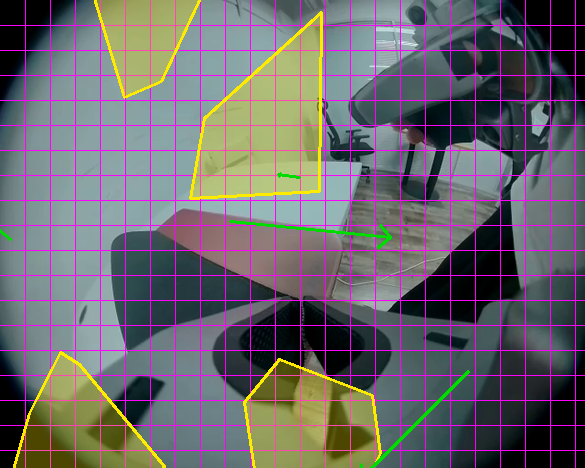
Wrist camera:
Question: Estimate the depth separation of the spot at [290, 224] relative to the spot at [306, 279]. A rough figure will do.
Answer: Roughly 60 mm farther from the camera.

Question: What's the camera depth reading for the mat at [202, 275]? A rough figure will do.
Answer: 145 mm, roughly.

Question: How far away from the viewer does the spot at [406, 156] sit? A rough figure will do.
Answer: 1776 mm or so.

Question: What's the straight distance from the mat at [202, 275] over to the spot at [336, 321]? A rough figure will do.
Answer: I'd say 156 mm.

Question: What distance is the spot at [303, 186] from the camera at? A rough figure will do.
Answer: Roughly 282 mm.

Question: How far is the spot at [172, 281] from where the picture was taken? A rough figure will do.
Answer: The spot at [172, 281] sits about 142 mm away.

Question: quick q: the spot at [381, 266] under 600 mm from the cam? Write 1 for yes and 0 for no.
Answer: 0

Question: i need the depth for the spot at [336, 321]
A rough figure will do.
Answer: 71 mm or so.

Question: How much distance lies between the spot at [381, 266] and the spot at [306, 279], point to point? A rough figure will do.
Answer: Roughly 992 mm in a straight line.

